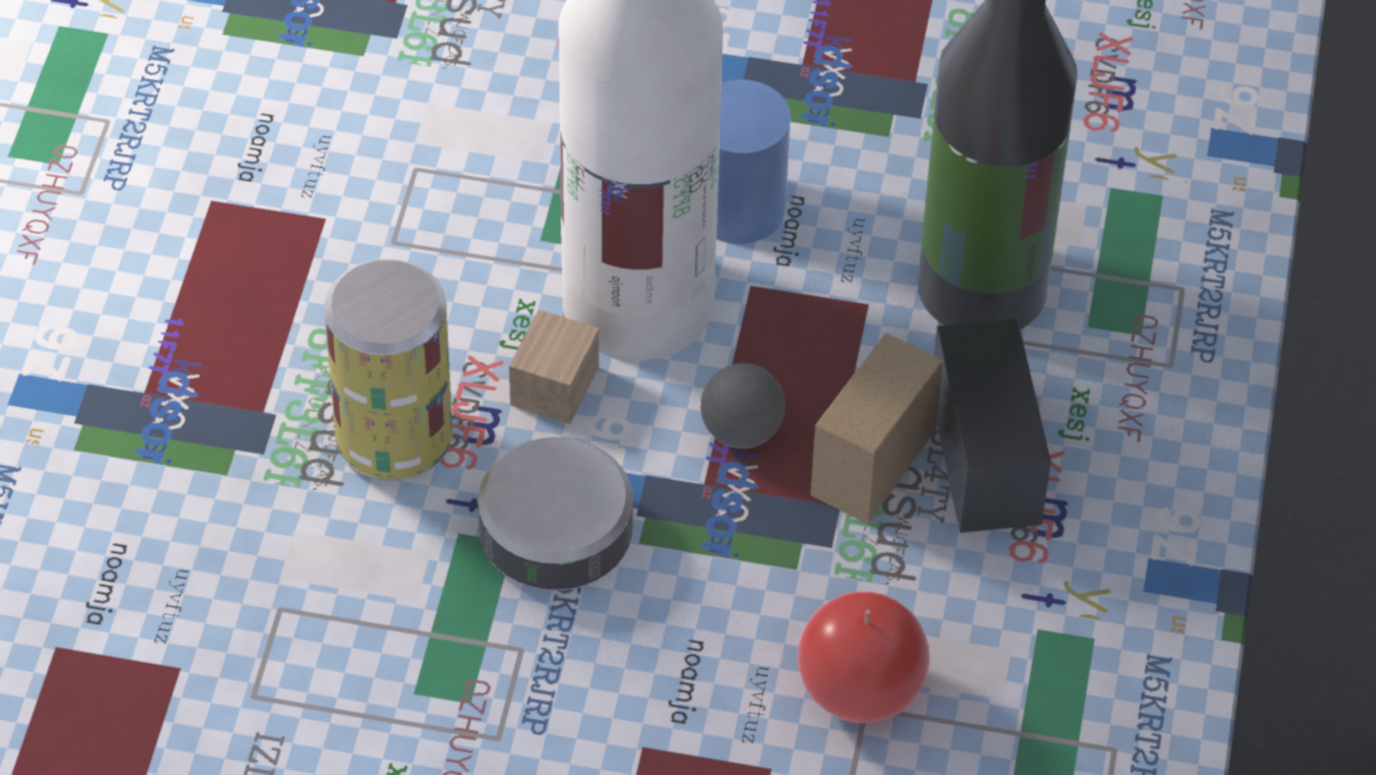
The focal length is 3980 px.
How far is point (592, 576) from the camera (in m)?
2.177
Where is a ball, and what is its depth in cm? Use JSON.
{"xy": [742, 405], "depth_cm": 221.0}
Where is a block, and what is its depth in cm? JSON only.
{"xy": [553, 366], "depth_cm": 223.3}
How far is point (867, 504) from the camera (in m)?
2.200
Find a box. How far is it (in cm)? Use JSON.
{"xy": [991, 427], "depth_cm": 218.1}
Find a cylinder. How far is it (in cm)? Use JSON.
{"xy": [752, 161], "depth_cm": 228.0}
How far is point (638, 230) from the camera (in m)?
2.191
